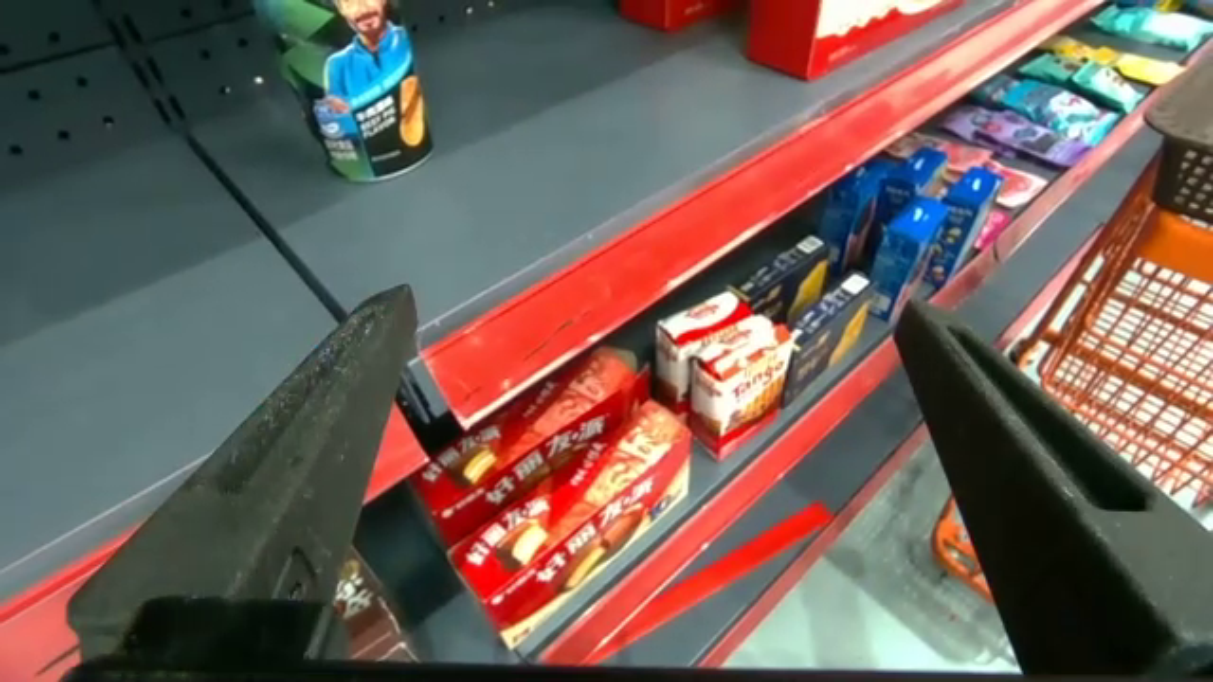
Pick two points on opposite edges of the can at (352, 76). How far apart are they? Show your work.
Real span ≈ 6.0 cm
Endpoints: (299, 98), (412, 53)
Apparent span = √((412 - 299)² + (98 - 53)²) = 122 px
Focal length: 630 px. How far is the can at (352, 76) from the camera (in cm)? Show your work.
Depth = focal length × real span / apparent span = 630 × 6.0 / 122 = 31.0 cm
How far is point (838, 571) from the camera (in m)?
1.080
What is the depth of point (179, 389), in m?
0.249
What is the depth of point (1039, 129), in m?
1.035
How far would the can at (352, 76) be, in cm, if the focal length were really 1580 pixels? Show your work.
Depth = focal length × real span / apparent span = 1580 × 6.0 / 122 = 77.7 cm
